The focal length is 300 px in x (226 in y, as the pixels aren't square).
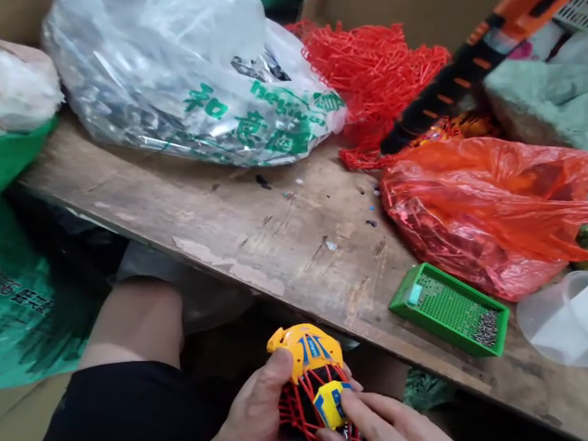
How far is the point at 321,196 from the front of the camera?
42.0 centimetres

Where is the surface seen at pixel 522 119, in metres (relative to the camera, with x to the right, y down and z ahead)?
(0.368, -0.210, 0.503)

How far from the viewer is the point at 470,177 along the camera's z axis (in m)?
0.40

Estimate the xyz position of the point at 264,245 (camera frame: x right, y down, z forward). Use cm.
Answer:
(-3.2, 3.9, 33.1)

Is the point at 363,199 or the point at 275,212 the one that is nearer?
the point at 275,212

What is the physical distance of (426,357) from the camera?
282 millimetres

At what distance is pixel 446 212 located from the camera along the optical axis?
0.39 metres

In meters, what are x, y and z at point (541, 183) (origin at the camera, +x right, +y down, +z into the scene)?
(0.417, -0.082, 0.498)

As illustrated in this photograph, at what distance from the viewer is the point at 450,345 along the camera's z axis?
11.89 inches

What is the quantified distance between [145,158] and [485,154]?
1.377 ft

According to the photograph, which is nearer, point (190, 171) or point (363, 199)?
point (190, 171)

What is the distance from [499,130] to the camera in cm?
64.4

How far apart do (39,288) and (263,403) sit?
1.594 ft

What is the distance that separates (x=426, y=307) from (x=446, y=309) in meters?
0.03

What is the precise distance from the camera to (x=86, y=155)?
0.35m

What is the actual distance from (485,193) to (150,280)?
496mm

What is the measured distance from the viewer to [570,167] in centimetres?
37.8

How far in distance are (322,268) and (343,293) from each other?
0.146ft

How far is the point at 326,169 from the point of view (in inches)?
18.35

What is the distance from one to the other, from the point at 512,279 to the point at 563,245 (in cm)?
8.8
